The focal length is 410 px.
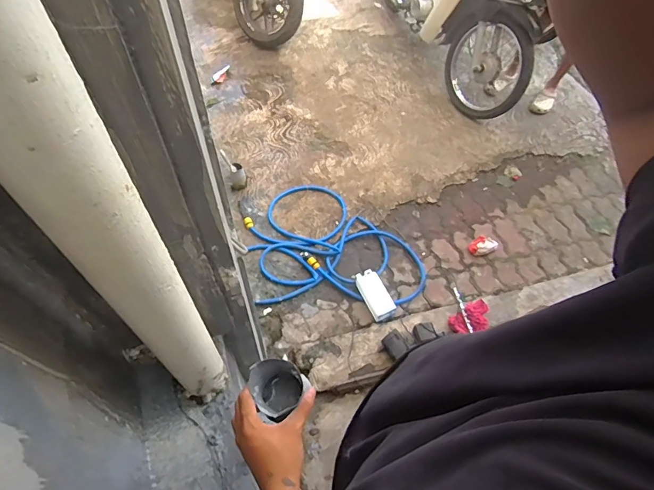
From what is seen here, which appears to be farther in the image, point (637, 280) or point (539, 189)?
point (539, 189)

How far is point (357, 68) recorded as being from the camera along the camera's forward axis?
2.610m

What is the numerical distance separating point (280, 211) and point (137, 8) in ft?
5.657

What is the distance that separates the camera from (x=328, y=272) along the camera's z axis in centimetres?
181.7

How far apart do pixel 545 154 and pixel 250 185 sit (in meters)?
1.625

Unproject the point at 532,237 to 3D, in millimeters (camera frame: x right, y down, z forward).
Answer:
(985, -35, 1987)

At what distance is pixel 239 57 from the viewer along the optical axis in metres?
2.611

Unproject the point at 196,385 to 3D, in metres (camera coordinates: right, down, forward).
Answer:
(-0.209, 0.226, 0.665)

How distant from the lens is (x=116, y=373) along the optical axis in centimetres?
63.2

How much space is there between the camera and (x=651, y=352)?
23.4 centimetres

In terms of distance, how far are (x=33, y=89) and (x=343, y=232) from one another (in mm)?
1736

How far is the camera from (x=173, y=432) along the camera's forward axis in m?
0.684

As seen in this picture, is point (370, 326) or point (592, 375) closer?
point (592, 375)

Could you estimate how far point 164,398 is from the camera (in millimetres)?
707

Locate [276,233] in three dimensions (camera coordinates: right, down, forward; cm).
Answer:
(-23.3, -5.3, 191.1)

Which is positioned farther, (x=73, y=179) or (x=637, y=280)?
(x=73, y=179)

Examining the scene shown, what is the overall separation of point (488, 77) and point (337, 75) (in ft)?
2.911

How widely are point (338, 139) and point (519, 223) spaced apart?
1029 mm

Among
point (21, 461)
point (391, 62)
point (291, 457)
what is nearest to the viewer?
point (21, 461)

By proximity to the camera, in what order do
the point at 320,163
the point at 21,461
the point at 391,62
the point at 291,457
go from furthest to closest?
1. the point at 391,62
2. the point at 320,163
3. the point at 291,457
4. the point at 21,461

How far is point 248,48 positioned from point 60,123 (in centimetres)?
270.3

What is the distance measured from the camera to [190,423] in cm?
70.0

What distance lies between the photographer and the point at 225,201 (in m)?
0.566
